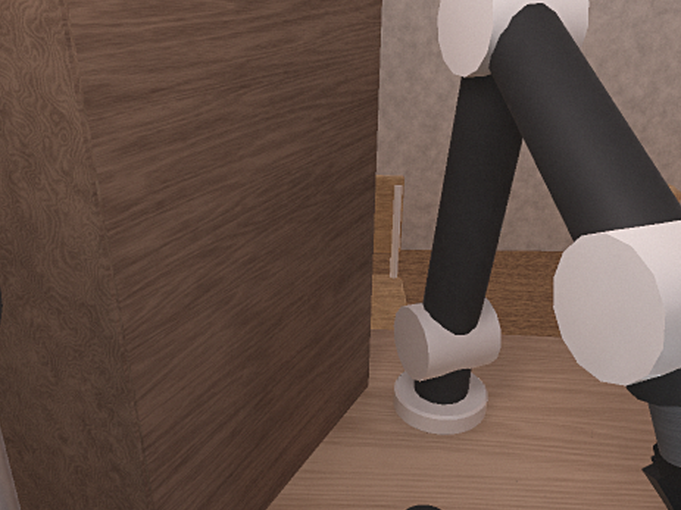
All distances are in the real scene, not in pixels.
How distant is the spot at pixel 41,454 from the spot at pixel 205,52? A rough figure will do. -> About 17 inches
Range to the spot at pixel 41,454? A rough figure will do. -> About 25 inches
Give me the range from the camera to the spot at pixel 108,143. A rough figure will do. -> About 18 inches
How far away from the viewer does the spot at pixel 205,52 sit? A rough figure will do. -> About 21 inches
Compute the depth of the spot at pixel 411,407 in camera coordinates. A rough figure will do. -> About 36 inches
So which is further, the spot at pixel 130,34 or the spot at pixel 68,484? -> The spot at pixel 68,484
